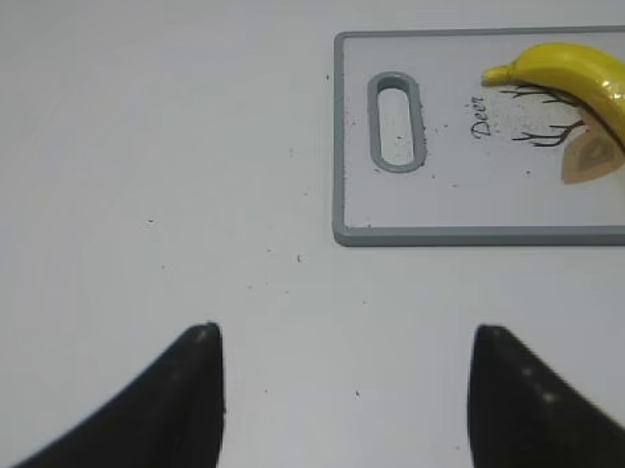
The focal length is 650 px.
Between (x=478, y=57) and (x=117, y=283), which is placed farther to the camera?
(x=478, y=57)

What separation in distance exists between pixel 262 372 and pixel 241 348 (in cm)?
2.0

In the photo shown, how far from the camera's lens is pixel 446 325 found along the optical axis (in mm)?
386

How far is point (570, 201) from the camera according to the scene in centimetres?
43.1

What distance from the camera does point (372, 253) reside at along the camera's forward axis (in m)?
0.421

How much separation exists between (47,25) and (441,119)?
1.208 ft

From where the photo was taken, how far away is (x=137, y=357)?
38.5cm

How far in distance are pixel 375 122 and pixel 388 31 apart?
0.117 metres

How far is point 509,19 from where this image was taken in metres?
0.565

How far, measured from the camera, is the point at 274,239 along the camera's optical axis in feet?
1.415

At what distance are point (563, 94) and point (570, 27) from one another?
0.092m

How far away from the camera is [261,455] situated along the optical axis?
1.138 ft

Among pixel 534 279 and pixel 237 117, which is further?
pixel 237 117

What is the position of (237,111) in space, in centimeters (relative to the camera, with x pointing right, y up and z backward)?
(-5.9, 9.7, -50.9)

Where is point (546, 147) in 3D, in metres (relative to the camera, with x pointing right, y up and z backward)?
(0.169, 0.063, -0.461)

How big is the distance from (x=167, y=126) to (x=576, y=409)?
0.453 meters

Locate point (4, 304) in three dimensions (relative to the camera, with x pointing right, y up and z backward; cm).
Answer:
(-18.9, -4.3, -41.2)

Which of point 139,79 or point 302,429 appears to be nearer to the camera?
point 302,429

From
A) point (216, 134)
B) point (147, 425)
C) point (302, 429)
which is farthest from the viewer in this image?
point (216, 134)

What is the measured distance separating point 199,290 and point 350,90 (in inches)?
8.15

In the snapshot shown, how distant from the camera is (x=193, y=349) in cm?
10.5

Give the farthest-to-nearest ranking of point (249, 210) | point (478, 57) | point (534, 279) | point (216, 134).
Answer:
point (478, 57) > point (216, 134) > point (249, 210) > point (534, 279)

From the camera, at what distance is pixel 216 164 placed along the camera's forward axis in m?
0.476
